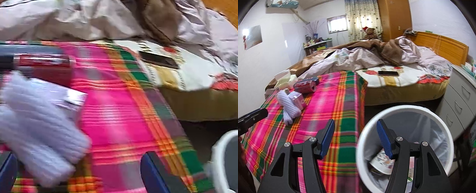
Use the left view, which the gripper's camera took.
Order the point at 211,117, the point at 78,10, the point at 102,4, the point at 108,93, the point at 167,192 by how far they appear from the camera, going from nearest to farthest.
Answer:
the point at 167,192, the point at 108,93, the point at 78,10, the point at 102,4, the point at 211,117

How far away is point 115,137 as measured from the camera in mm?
279

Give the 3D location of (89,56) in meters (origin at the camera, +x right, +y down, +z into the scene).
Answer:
(-0.057, -0.079, 0.422)

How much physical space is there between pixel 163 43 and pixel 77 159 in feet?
2.776

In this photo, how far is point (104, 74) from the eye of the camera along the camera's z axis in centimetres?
38.6

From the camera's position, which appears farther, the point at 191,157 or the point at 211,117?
the point at 211,117

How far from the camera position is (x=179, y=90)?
71.7 centimetres

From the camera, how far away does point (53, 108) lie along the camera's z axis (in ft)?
0.679

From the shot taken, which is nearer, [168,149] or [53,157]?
[53,157]

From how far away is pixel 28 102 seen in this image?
19.2 centimetres

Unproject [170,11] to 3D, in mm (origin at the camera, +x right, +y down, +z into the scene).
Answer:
(259, -400, 959)

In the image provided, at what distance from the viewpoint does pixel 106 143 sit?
0.875ft

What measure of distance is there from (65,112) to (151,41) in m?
0.797

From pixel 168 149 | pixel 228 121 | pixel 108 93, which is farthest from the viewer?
pixel 228 121

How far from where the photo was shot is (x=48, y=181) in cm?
18.5

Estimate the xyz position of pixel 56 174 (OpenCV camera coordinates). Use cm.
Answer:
(-5.6, 7.4, 18.6)

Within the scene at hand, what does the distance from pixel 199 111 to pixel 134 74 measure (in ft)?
1.613

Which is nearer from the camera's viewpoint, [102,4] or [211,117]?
[102,4]

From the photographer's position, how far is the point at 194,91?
0.744 metres

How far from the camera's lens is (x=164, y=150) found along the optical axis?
28.6 cm

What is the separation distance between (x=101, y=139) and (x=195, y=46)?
991mm

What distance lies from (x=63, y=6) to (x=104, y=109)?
48.3 centimetres

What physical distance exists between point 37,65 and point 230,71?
92.1cm
